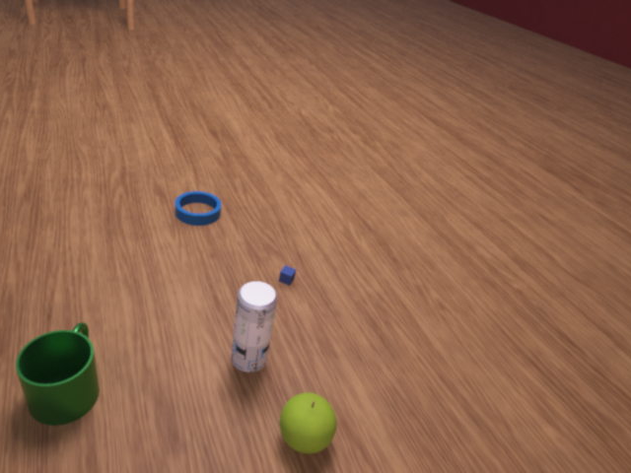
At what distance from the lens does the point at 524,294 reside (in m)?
0.944

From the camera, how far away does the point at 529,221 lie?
1.190 m

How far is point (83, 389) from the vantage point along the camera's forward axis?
55.3 centimetres

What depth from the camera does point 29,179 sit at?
0.964 m

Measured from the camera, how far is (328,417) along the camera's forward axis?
1.879 ft

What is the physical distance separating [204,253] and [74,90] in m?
0.860

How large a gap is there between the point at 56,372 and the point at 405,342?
520 millimetres

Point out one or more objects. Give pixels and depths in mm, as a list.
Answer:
- block [287,275]: 831 mm
- can [253,326]: 616 mm
- mug [57,366]: 608 mm

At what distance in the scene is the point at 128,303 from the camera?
2.425 feet

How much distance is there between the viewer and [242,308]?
60.7 cm

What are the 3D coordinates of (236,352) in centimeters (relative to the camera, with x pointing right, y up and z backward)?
(-11.2, -16.3, -65.7)

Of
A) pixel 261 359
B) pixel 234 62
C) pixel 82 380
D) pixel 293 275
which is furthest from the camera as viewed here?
pixel 234 62

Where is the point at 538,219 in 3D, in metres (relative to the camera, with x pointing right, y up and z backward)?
(0.551, 0.043, -1.206)

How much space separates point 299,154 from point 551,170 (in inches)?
30.73

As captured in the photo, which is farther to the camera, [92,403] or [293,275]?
[293,275]

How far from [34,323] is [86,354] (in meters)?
0.143

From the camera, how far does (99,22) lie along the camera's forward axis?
199.9 cm

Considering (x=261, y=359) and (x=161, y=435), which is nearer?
(x=161, y=435)
